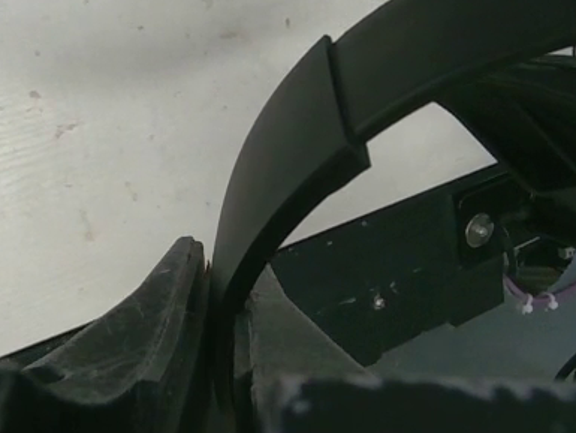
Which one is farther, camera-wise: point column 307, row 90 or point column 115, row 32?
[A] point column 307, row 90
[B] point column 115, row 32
B
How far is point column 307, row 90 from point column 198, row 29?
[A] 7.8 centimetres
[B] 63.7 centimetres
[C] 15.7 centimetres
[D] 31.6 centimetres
D
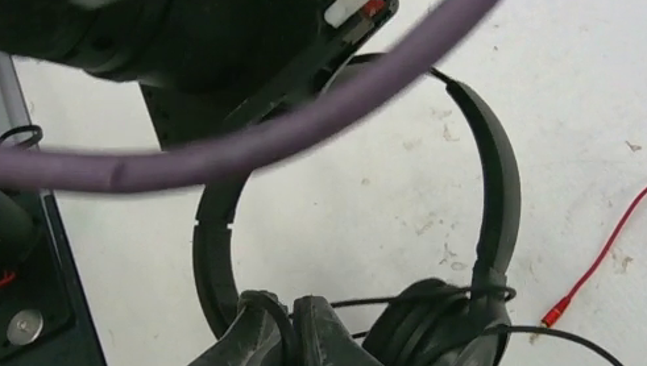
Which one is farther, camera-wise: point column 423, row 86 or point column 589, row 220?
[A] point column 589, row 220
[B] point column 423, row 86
B
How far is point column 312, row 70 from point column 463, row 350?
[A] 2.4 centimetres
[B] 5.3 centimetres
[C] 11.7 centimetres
C
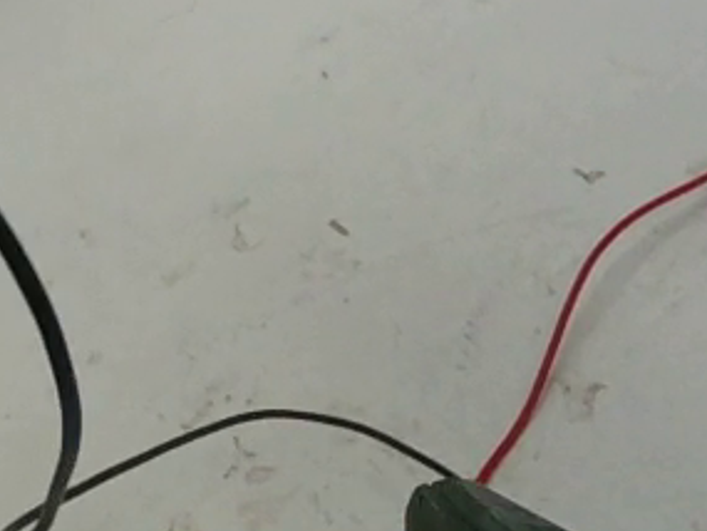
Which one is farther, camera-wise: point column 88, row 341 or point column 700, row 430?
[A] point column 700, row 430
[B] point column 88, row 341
B
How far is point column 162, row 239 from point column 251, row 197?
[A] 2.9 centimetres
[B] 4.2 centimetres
B
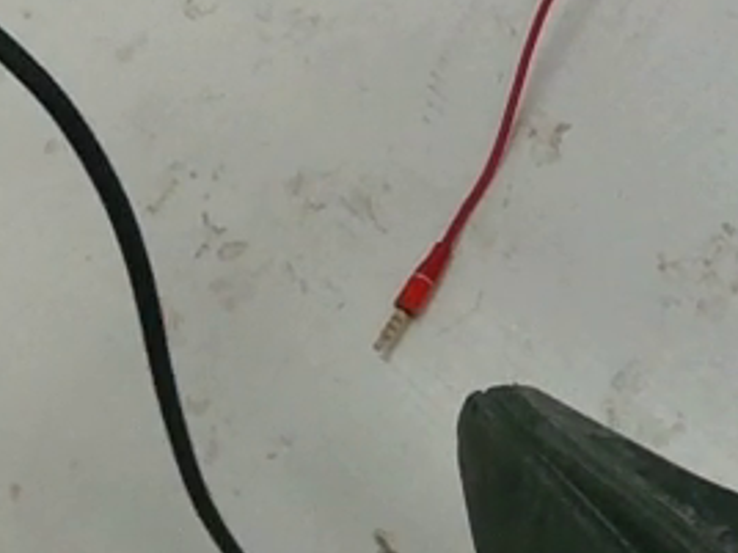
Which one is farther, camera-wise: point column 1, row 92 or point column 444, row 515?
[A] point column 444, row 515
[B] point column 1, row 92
B
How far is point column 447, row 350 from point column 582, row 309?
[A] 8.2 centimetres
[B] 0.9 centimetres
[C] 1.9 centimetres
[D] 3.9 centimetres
D
